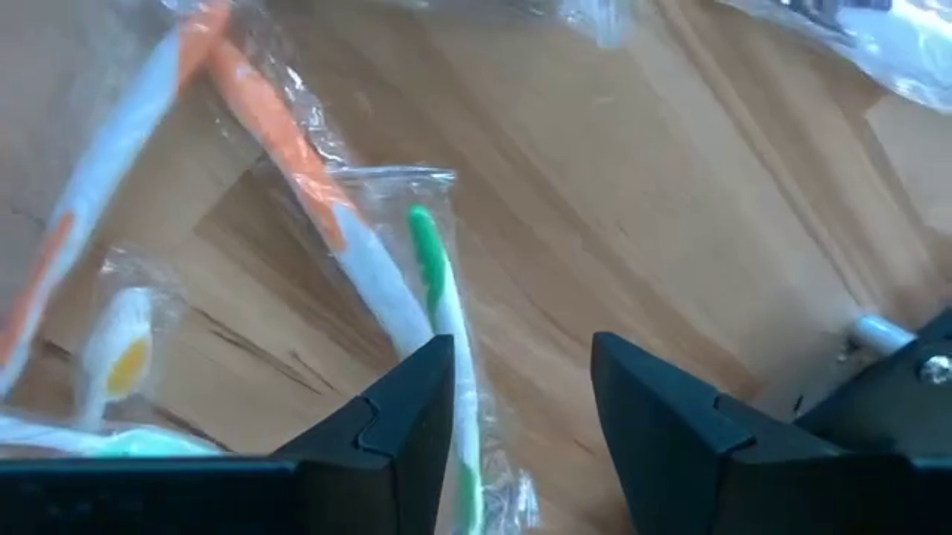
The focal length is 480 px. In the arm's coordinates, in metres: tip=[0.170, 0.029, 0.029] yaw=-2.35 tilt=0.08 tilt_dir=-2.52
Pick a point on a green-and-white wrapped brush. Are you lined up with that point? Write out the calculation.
Green-and-white wrapped brush: pixel (442, 318)
Where the gripper would land: (511, 280)
Gap right in the image ≈ -0.021 m
Gap up in the image ≈ -0.010 m
Image right, in the arm's axes = (cos(yaw), sin(yaw)) = (cos(-2.35), sin(-2.35)) = (-0.703, -0.711)
Image up, in the arm's axes = (-sin(yaw), cos(yaw)) = (0.711, -0.703)
Move = gap right * image right + gap up * image up = -0.021 * (-0.703, -0.711) + (-0.010) * (0.711, -0.703) = (0.008, 0.022) m
Target = tip + move = (0.170, 0.029) + (0.008, 0.022) = (0.178, 0.051) m
Distance to move = sqrt(0.008^2 + 0.022^2) = 0.023 m
Lined up (within 0.02 m)? 0.023 >= 0.02, so no
